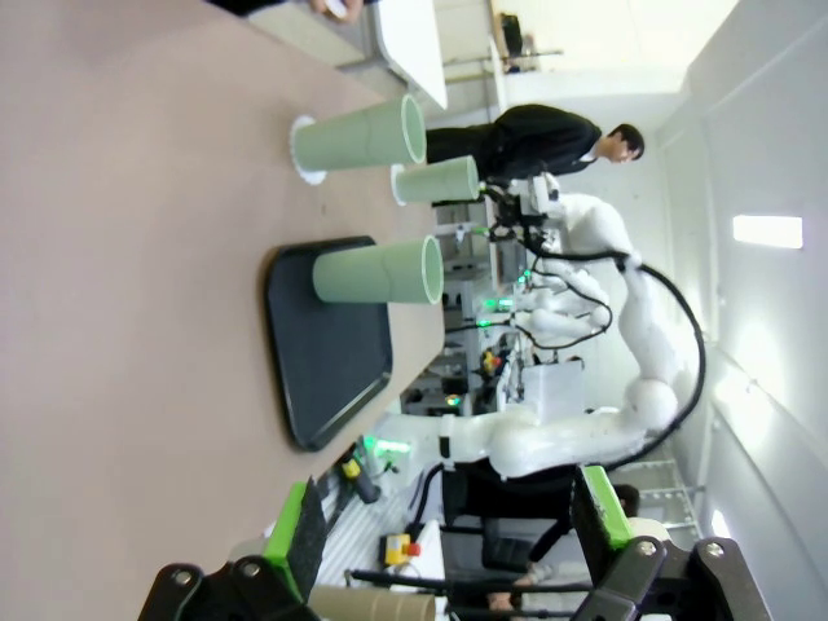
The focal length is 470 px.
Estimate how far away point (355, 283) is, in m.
0.60
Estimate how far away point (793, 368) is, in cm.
242.2
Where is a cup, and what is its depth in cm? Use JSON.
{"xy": [395, 272], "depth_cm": 57.3}
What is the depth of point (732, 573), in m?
0.07
